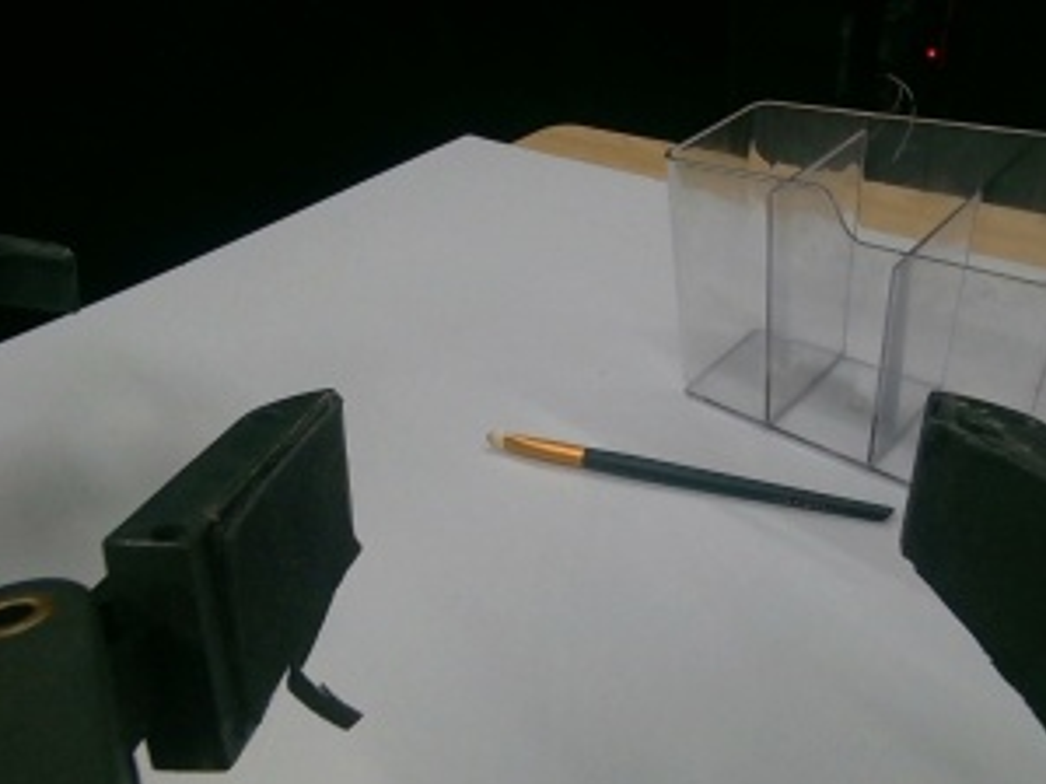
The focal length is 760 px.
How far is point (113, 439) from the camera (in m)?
0.354
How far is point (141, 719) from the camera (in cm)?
6.8
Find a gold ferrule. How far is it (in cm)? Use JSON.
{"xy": [536, 446], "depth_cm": 29.6}
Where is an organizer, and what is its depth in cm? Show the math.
Position in the image: (876, 197)
Opposite edges: (873, 466), (914, 119)
Apparent span = sqrt((914 - 873)^2 + (466 - 119)^2) = 349 px
True span ≈ 11.7 cm
Distance from the camera = focal length * true span / apparent span = 760 * 11.7 / 349 = 25.5 cm
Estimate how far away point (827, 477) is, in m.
0.270
